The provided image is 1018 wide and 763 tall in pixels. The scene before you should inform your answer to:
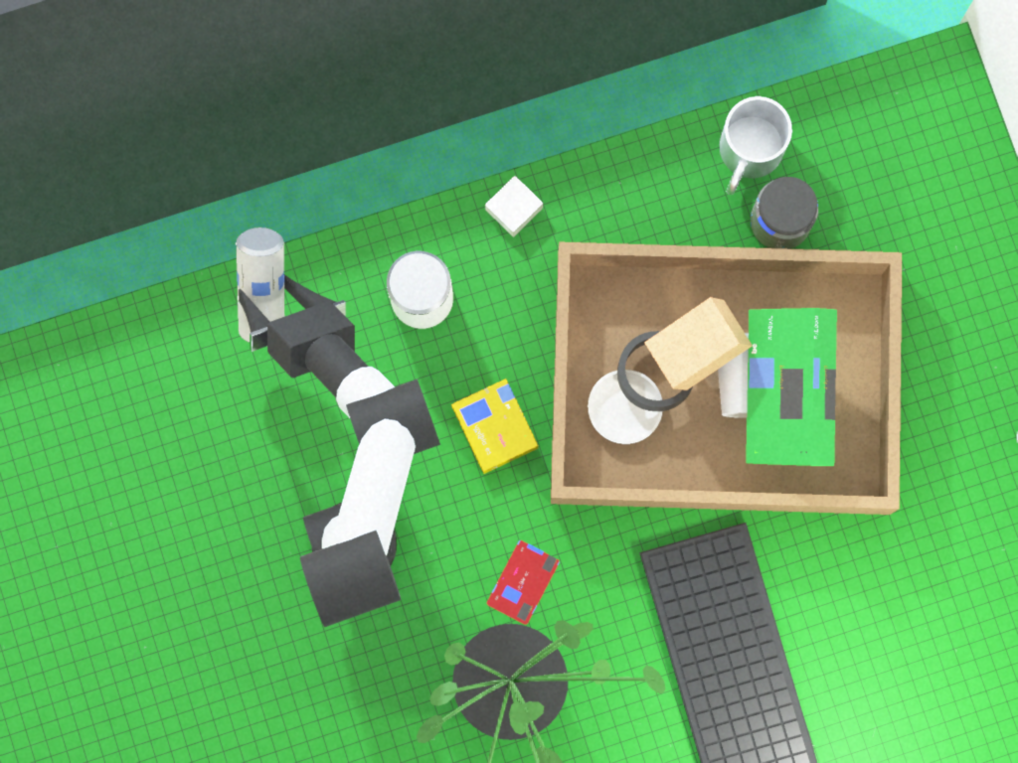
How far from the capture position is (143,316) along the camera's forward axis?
3023mm

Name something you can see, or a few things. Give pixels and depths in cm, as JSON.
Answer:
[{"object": "block", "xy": [514, 206], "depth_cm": 300.8}, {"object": "can", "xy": [420, 289], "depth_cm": 291.4}]

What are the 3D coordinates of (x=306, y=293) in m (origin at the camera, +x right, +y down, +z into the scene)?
(-0.230, -0.100, 2.872)

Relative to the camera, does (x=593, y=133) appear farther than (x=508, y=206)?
Yes

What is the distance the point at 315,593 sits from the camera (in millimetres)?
2507

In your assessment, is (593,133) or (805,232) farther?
(593,133)

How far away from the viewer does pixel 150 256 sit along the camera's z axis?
12.604 feet

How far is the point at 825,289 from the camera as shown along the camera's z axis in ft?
9.91

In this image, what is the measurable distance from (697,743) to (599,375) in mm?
448

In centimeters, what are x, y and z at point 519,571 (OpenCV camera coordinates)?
(1.2, 22.4, 297.6)

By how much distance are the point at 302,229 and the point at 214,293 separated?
2.724 ft

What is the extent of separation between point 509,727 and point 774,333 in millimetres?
542

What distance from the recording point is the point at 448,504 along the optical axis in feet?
9.81

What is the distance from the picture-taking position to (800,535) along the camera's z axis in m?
2.98

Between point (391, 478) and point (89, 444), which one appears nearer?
point (391, 478)

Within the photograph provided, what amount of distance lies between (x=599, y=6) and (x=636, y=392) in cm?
75.3

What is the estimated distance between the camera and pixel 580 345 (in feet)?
9.88

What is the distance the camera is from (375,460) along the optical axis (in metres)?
2.63
